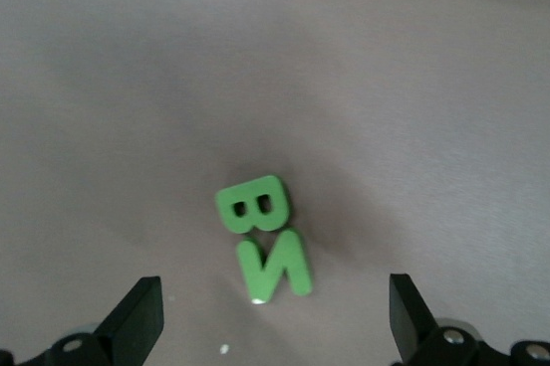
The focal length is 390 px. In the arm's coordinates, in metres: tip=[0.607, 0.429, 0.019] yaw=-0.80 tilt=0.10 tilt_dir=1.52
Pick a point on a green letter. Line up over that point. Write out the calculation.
Green letter: pixel (286, 257)
Where the gripper would land: (279, 269)
Offset right in the image ≈ 0.003 m
Offset up in the image ≈ 0.006 m
Image right, in the arm's axes = (cos(yaw), sin(yaw)) = (cos(-0.80), sin(-0.80)) = (0.697, -0.717)
Image up, in the arm's axes = (-sin(yaw), cos(yaw)) = (0.717, 0.697)
Move = offset right × image right + offset up × image up = 0.003 × (0.697, -0.717) + 0.006 × (0.717, 0.697) = (0.006, 0.002) m
New position = tip + move = (0.607, 0.429) + (0.006, 0.002) = (0.613, 0.431) m
Distance to move = √(0.006² + 0.002²) = 0.006 m
Lined up already (within 0.02 m)? 0.006 < 0.02, so yes
